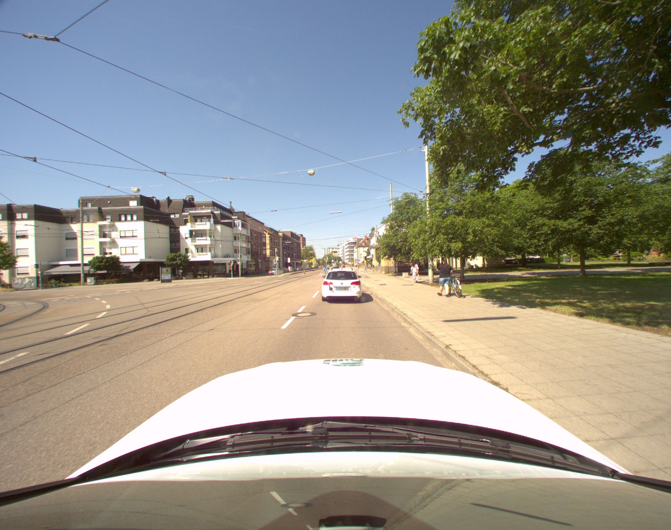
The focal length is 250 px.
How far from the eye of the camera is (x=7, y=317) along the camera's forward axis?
10.3 meters

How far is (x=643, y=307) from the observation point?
20.4 feet

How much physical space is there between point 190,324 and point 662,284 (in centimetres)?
1843

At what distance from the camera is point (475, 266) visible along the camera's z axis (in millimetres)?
36593

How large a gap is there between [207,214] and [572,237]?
50.9m

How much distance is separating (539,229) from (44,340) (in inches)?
956

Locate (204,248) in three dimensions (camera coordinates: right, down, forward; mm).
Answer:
(-27893, -3009, 51618)

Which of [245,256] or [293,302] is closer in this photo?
[293,302]

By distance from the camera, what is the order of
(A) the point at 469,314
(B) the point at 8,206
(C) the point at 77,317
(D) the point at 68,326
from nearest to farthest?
1. (A) the point at 469,314
2. (D) the point at 68,326
3. (C) the point at 77,317
4. (B) the point at 8,206

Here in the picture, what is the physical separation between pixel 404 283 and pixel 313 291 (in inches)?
275

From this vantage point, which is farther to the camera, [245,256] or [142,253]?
[245,256]

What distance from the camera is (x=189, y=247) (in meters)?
46.7

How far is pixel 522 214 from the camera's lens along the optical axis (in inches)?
666

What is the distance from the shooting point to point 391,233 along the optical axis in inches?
1120

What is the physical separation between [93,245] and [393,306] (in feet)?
176

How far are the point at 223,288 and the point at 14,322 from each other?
13.0 metres

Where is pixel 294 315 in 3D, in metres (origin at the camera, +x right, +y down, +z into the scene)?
(-1.43, 1.63, 7.95)

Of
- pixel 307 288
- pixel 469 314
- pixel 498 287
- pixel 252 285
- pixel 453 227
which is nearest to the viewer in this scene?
pixel 469 314

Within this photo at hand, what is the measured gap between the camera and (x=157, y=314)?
9535 mm

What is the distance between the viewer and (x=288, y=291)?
16132 mm

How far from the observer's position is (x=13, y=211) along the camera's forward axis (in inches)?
1513

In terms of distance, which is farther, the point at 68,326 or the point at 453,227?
the point at 453,227

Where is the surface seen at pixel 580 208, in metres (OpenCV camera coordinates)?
(15.34, -3.43, 16.02)
